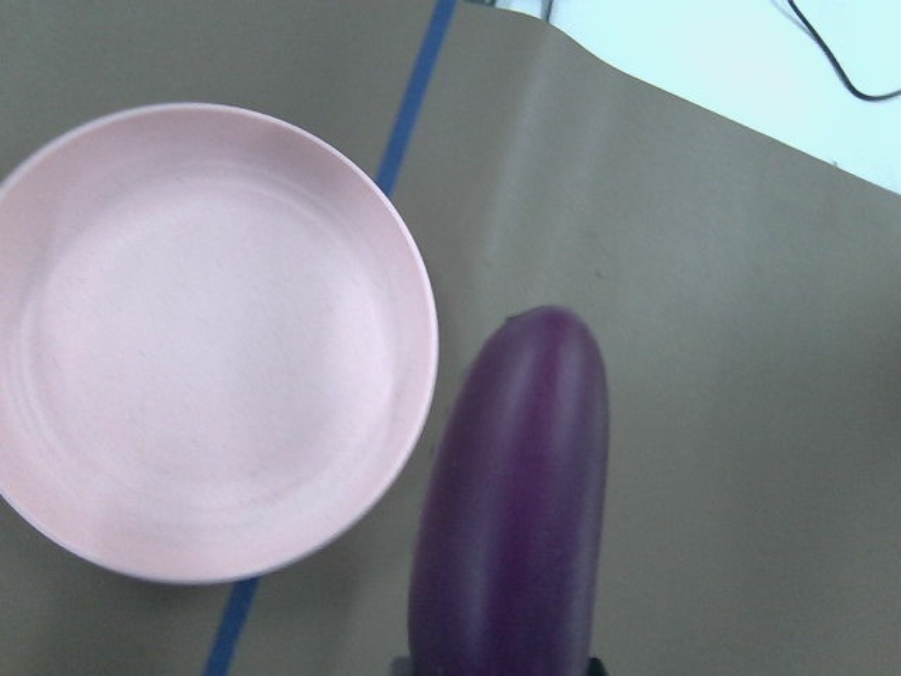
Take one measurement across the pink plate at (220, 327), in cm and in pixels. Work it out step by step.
Physical span ≈ 20.9 cm
Edges: (218, 106), (218, 580)
Span in pixels = 580 - 106 = 474 px
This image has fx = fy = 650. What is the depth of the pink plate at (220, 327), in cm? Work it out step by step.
Depth = focal length × physical span / span in pixels = 650 × 20.9 / 474 = 28.7 cm
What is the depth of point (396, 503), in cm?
30.1
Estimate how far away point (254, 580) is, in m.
0.289
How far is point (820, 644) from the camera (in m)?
0.317
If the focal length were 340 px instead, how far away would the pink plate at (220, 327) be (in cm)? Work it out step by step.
Depth = focal length × physical span / span in pixels = 340 × 20.9 / 474 = 15.0 cm
